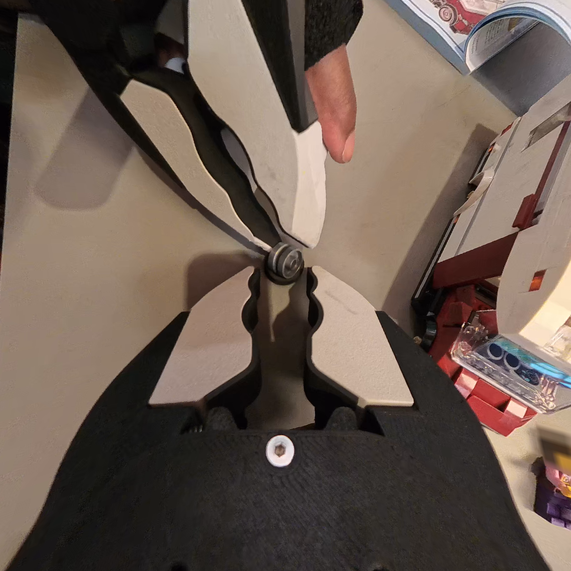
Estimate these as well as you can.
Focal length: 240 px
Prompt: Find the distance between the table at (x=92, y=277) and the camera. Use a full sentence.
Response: The scene depth at the table at (x=92, y=277) is 14.1 cm.

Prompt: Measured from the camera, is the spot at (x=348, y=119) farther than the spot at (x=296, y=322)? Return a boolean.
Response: False

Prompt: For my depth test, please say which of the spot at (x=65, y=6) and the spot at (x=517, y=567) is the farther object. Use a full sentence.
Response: Depth comparison of the spot at (x=65, y=6) and the spot at (x=517, y=567): the farther is the spot at (x=65, y=6).

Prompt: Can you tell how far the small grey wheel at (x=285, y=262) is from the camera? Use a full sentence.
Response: The camera sees the small grey wheel at (x=285, y=262) at a depth of 12.6 cm.

